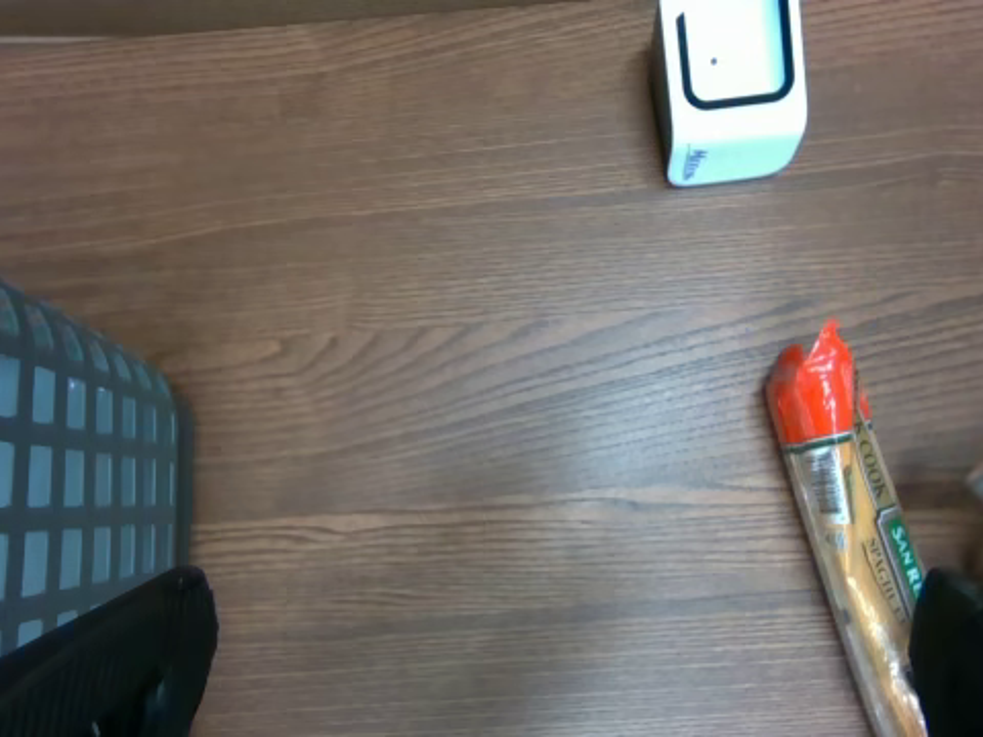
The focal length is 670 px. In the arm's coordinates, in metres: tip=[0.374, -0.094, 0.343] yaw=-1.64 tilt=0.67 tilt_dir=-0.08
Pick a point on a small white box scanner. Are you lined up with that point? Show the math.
Small white box scanner: at (728, 41)
Going straight down, the gripper lands at: (545, 537)
Error right in the picture: about 0.113 m
Error up in the picture: about 0.313 m
Picture right, in the arm's axes = (cos(yaw), sin(yaw)) = (cos(-1.64), sin(-1.64)) = (-0.069, -0.998)
Picture up, in the arm's axes = (-sin(yaw), cos(yaw)) = (0.998, -0.069)
Move = error right * picture right + error up * picture up = 0.113 * (-0.069, -0.998) + 0.313 * (0.998, -0.069) = (0.305, -0.134) m
Target = tip + move = (0.374, -0.094) + (0.305, -0.134) = (0.679, -0.228) m
Length of the move = sqrt(0.305^2 + (-0.134)^2) = 0.333 m
Lined up (within 0.02 m)? 0.333 >= 0.02, so no
